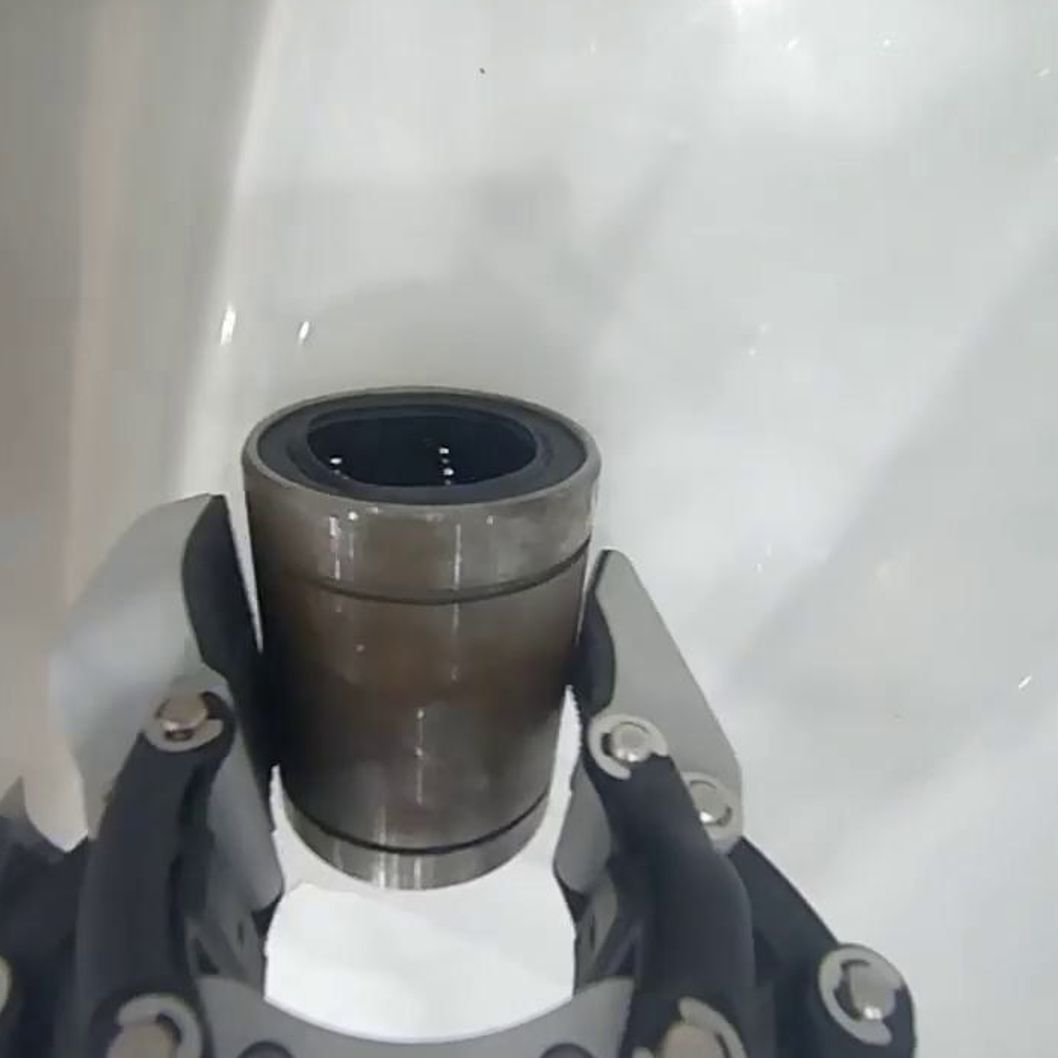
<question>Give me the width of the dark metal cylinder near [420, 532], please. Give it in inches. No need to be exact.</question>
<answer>In reality, the dark metal cylinder near [420, 532] is 2 inches wide.</answer>
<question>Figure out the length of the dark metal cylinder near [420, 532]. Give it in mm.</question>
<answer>The physical length of the dark metal cylinder near [420, 532] comes to roughly 80 millimetres.</answer>
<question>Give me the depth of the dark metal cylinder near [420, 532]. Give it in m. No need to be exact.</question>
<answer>The estimated depth of the dark metal cylinder near [420, 532] from the camera is 0.09 metres.</answer>
